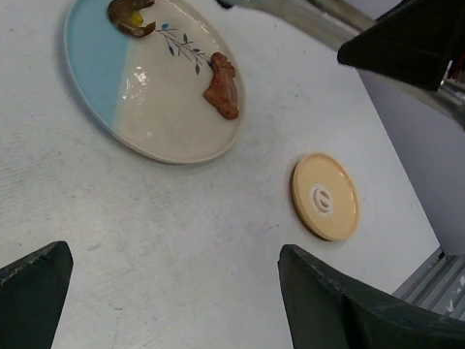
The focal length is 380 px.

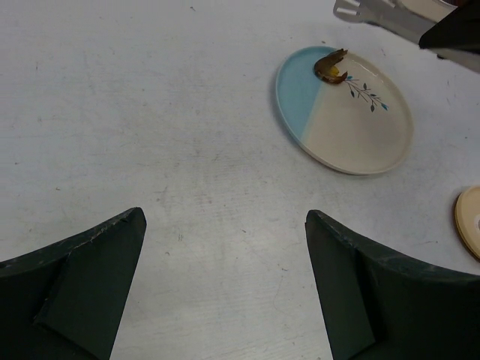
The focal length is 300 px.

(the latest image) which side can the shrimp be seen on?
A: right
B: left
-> A
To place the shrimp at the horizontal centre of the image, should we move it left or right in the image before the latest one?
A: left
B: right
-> B
